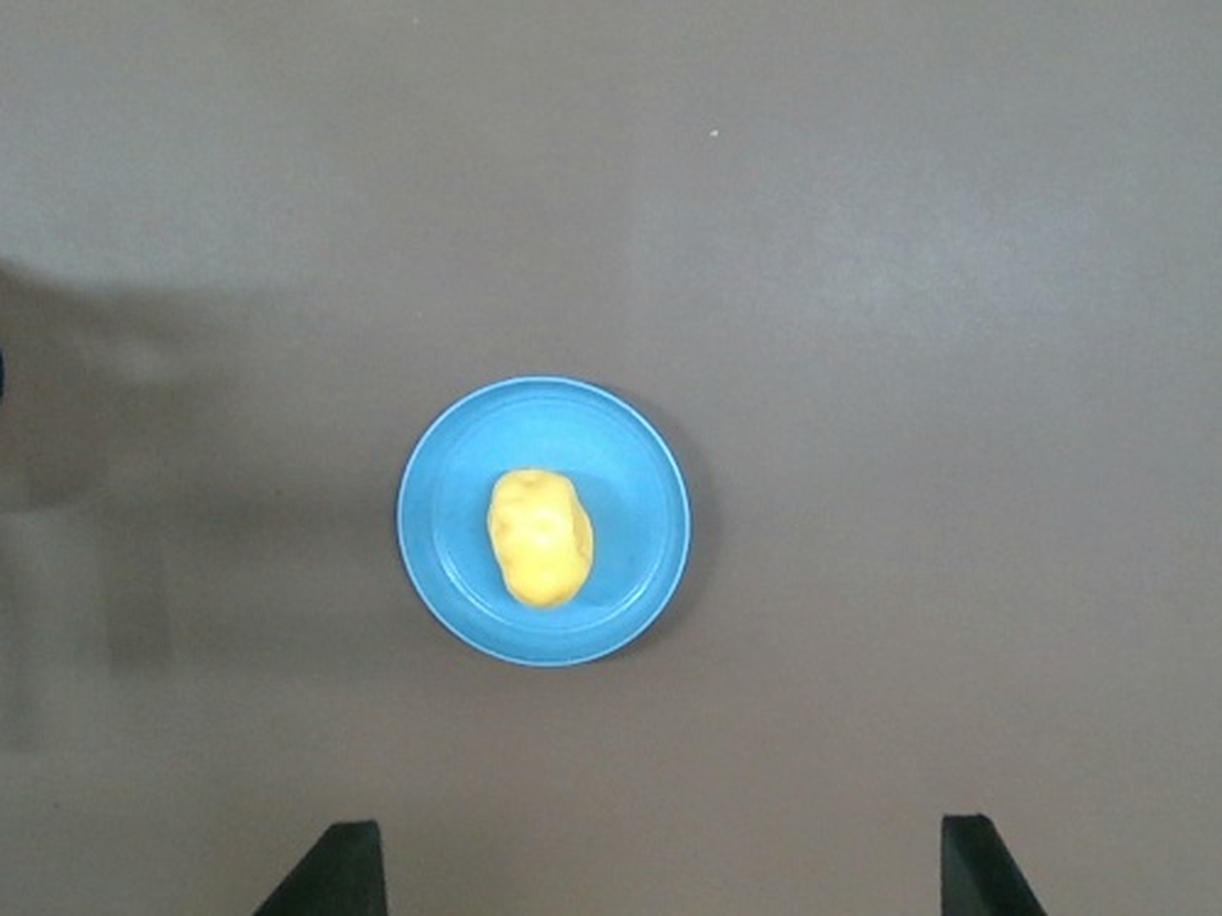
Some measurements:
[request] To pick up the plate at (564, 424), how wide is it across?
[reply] Just about 0.199 metres.
